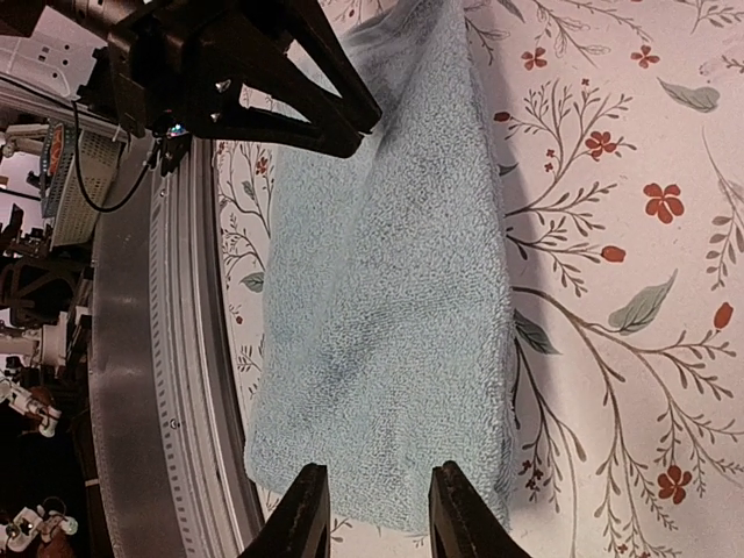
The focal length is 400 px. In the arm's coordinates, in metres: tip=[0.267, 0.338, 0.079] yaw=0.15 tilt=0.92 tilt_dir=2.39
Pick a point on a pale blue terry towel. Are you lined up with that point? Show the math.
Pale blue terry towel: pixel (388, 378)
Going straight down, the gripper lands at: (476, 440)
Gap right in the image ≈ -0.042 m
Gap up in the image ≈ 0.025 m
Image right, in the arm's axes = (cos(yaw), sin(yaw)) = (cos(0.15), sin(0.15)) = (0.989, 0.149)
Image up, in the arm's axes = (-sin(yaw), cos(yaw)) = (-0.149, 0.989)
Move = gap right * image right + gap up * image up = -0.042 * (0.989, 0.149) + 0.025 * (-0.149, 0.989) = (-0.045, 0.018) m
Goal = tip + move = (0.267, 0.338) + (-0.045, 0.018) = (0.222, 0.356) m
Length of the move = sqrt((-0.045)^2 + 0.018^2) = 0.048 m
Lined up (within 0.02 m)? 0.048 >= 0.02, so no
